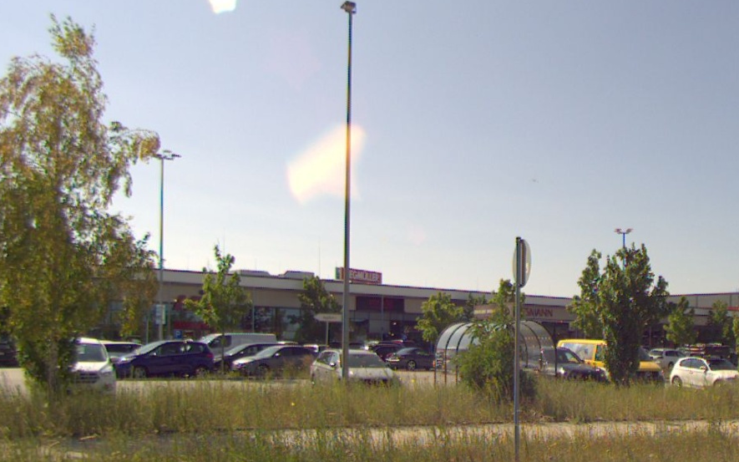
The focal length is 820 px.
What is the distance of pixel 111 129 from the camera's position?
14.7m

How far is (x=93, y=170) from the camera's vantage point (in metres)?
16.0

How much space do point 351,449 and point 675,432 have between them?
6.09 m

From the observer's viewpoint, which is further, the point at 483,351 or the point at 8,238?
the point at 483,351

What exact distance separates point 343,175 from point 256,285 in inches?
1877

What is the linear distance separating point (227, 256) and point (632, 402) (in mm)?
23053

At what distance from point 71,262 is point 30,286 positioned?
1359mm

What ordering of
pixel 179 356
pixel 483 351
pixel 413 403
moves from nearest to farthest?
pixel 413 403
pixel 483 351
pixel 179 356

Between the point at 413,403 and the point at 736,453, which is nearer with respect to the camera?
the point at 736,453

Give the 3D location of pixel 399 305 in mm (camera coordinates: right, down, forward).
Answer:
(2956, 6694, 77348)

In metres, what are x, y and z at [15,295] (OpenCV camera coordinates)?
(-5.47, 1.03, 13.91)

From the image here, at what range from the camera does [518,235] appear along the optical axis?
10.4m

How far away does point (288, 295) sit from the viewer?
71.2 metres

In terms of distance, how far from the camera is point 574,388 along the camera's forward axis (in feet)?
53.9

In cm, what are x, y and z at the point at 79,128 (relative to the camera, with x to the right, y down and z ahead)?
(-443, -147, 1401)

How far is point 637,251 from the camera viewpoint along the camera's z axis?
25507 mm

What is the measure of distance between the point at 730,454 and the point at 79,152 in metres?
11.0

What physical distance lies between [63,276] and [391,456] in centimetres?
708

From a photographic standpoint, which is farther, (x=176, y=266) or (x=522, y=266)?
(x=176, y=266)

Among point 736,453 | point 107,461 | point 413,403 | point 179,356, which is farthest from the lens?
point 179,356

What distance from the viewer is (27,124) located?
47.0ft

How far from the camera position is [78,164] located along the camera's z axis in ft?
46.9

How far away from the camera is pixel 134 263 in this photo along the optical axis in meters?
14.7
